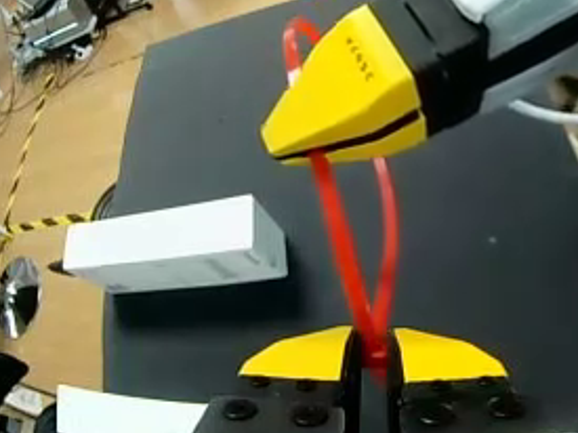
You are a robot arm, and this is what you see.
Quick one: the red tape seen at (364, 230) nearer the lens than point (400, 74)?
no
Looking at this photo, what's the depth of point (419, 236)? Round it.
20 inches
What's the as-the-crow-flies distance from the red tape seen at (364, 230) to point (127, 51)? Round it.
87 inches
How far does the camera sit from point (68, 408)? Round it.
18 inches
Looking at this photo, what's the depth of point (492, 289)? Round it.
18 inches
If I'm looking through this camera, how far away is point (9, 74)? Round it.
107 inches
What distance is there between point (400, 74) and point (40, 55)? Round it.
120 inches
